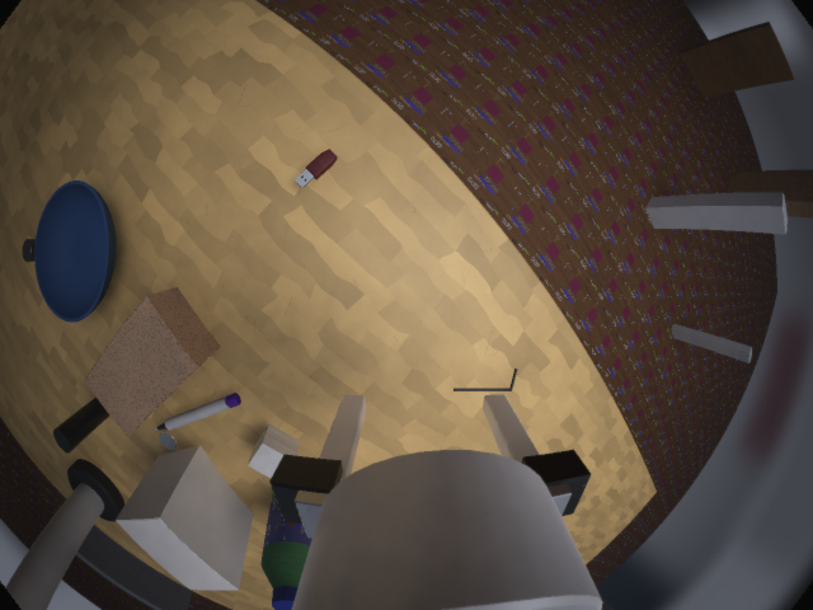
Laterally, the cube at (272,450) lies away from the gripper tips by 4 inches left.
Laterally, the hex key at (508,389) lies away from the gripper tips by 3 inches right.
Laterally, the box at (189,521) lies away from the gripper tips by 7 inches left.
